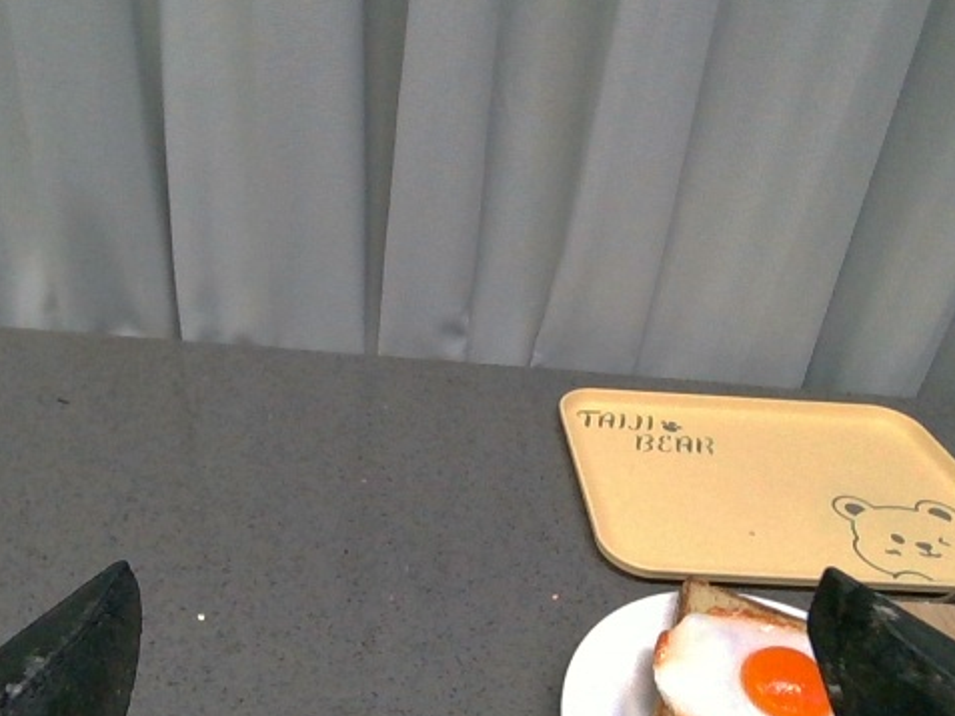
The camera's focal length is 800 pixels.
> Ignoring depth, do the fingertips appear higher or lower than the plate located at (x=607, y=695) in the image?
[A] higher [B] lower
[A] higher
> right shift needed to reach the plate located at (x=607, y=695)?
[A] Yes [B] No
[A] Yes
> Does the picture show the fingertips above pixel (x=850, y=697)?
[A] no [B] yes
[B] yes
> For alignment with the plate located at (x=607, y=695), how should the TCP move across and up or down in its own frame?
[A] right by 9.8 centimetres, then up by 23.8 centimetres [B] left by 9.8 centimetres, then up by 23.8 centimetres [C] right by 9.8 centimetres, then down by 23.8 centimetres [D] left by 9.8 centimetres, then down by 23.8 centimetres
[C] right by 9.8 centimetres, then down by 23.8 centimetres
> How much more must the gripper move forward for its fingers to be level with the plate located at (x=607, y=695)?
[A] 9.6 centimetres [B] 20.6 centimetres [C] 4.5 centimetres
[B] 20.6 centimetres
